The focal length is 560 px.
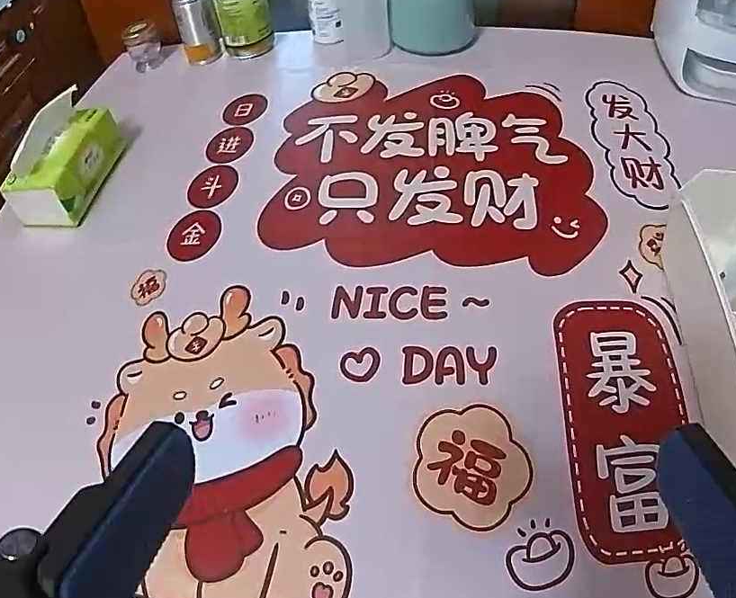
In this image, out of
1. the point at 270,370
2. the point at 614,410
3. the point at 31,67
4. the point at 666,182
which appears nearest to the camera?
the point at 614,410

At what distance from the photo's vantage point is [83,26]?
61.24 inches

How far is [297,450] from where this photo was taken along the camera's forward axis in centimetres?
37.3

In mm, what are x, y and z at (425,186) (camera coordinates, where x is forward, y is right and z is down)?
(511, 53, -105)

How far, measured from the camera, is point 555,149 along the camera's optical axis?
0.525 meters

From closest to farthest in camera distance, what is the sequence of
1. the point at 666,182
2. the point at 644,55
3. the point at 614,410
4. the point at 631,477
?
the point at 631,477 < the point at 614,410 < the point at 666,182 < the point at 644,55

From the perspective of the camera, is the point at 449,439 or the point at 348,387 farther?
the point at 348,387

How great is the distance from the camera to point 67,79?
5.078ft

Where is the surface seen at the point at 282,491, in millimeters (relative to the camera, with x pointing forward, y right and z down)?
(357, -59, 130)

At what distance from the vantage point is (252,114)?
611mm

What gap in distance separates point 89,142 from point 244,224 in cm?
21.5

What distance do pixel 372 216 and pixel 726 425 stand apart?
340 mm

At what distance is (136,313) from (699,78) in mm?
665

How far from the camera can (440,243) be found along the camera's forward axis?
0.467m

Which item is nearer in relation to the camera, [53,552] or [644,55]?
[53,552]

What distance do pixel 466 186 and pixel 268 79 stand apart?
317mm

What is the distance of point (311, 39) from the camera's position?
0.709 meters

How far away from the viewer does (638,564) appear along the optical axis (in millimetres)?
296

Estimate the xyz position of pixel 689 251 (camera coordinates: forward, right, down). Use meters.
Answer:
(0.357, 0.236, -0.033)

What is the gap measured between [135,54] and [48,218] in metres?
0.317

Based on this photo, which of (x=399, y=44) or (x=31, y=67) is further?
(x=31, y=67)

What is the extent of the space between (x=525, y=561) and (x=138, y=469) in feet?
0.959

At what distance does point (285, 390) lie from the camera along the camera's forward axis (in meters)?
0.402
